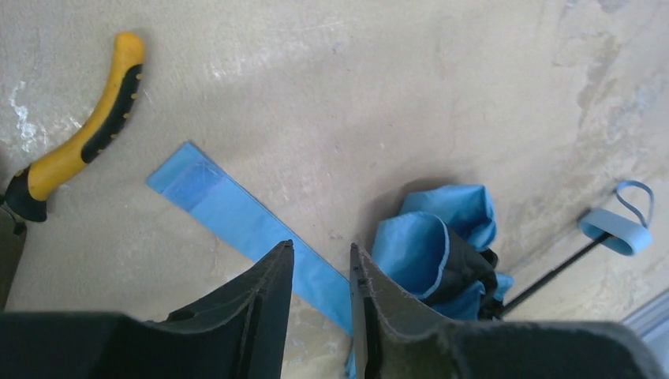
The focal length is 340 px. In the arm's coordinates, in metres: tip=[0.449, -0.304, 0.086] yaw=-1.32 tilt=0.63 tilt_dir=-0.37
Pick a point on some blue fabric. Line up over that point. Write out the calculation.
Blue fabric: pixel (188, 179)
Spot straight below the gripper: (282, 196)
Error right in the picture ≈ -0.050 m
Error up in the picture ≈ 0.018 m
Picture right, in the arm's axes = (cos(yaw), sin(yaw)) = (cos(-1.32), sin(-1.32)) = (0.248, -0.969)
Picture up, in the arm's axes = (-sin(yaw), cos(yaw)) = (0.969, 0.248)
Move = error right × picture right + error up × picture up = -0.050 × (0.248, -0.969) + 0.018 × (0.969, 0.248) = (0.005, 0.053) m
New position = tip + move = (0.449, -0.304) + (0.005, 0.053) = (0.454, -0.251) m
Length of the move = √(0.005² + 0.053²) = 0.053 m
Lined up already (within 0.02 m)? 0.053 ≥ 0.02, so no
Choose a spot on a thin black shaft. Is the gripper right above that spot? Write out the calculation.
Thin black shaft: pixel (549, 276)
Spot straight below the gripper: (282, 196)
Error right in the picture ≈ 0.277 m
Error up in the picture ≈ -0.127 m
Picture right, in the arm's axes = (cos(yaw), sin(yaw)) = (cos(-1.32), sin(-1.32)) = (0.248, -0.969)
Picture up, in the arm's axes = (-sin(yaw), cos(yaw)) = (0.969, 0.248)
Move = error right × picture right + error up × picture up = 0.277 × (0.248, -0.969) + (-0.127) × (0.969, 0.248) = (-0.054, -0.300) m
New position = tip + move = (0.449, -0.304) + (-0.054, -0.300) = (0.395, -0.604) m
Length of the move = √((-0.054)² + (-0.300)²) = 0.305 m
Lined up (within 0.02 m)? 0.305 ≥ 0.02, so no
